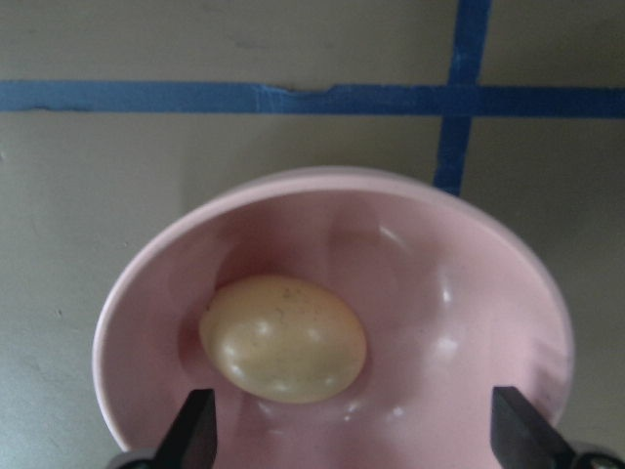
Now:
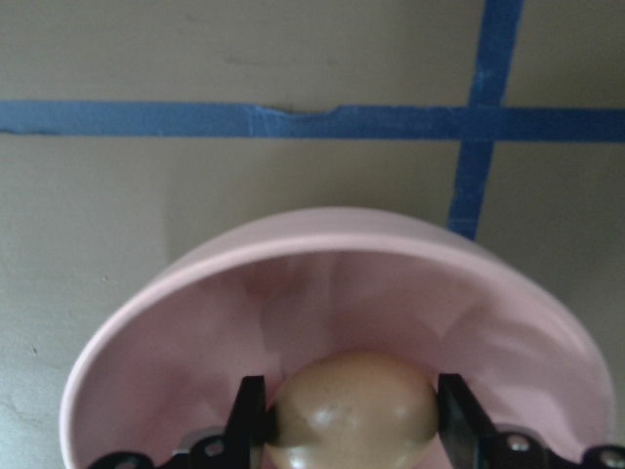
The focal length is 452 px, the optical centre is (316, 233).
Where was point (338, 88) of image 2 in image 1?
[334, 69]
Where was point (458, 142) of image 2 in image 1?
[440, 117]
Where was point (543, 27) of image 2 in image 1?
[511, 15]
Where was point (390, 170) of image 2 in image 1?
[380, 143]
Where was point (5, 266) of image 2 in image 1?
[36, 232]
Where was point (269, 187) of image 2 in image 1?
[273, 158]
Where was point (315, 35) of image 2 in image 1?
[314, 23]
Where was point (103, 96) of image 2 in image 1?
[129, 76]
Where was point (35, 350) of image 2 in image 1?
[60, 312]
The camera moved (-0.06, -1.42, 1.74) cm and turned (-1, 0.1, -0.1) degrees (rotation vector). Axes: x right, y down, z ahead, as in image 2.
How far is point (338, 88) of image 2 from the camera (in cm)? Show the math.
Match in image 1: (334, 69)
Lens distortion: small
With the camera's turn undone = (334, 69) rotated by (1, -0.1, 0.1) degrees = (334, 60)
Parallax in y = 60 - 88 = -28 px
Pixels from centre = 60 - 233 = -173 px
Depth = (focal length · move down - pixels from centre · move ahead) / parallax = (452 · (-1.42) - (-173) · 1.74) / (-28) = (-641.84 - (-301.02)) / (-28) = -340.82 / (-28) = 12.2 cm
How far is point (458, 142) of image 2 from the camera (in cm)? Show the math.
Match in image 1: (440, 117)
Lens distortion: small
With the camera's turn undone = (440, 117) rotated by (1, -0.1, 0.1) degrees = (440, 109)
Parallax in y = 109 - 142 = -33 px
Pixels from centre = 109 - 233 = -124 px
Depth = (focal length · move down - pixels from centre · move ahead) / parallax = (452 · (-1.42) - (-124) · 1.74) / (-33) = (-641.84 - (-215.76)) / (-33) = -426.08 / (-33) = 12.9 cm
